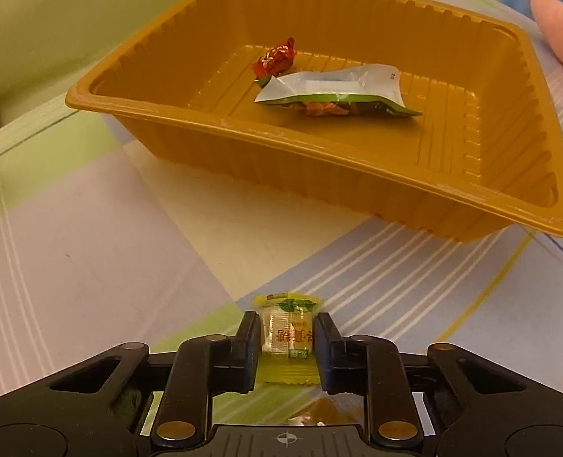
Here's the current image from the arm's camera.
Is the distance from the camera to the orange tray at (514, 205) greater than the distance to the packet at (338, 90)?
No.
Is the distance from the camera to the checked tablecloth at (84, 245) greater than the distance to the spot at (186, 45)?
No.
Is the distance from the camera to the spot at (421, 315) greater than the distance to the small yellow-green candy at (289, 326)?
Yes.
Is the distance from the camera to the spot at (71, 98) greater than the distance to the spot at (199, 89)?
No.
Is the distance from the camera to the spot at (235, 35) greater than the distance to the spot at (233, 318)?
Yes.
Work out how far the spot at (89, 354) is from the camera's viewpoint. Use a full sentence.
Seen from the camera, the spot at (89, 354) lies at a depth of 16cm.
Tell me the distance between the orange tray at (514, 205) and the small yellow-green candy at (289, 326). Use a full sentence.
The distance from the orange tray at (514, 205) to the small yellow-green candy at (289, 326) is 10cm.
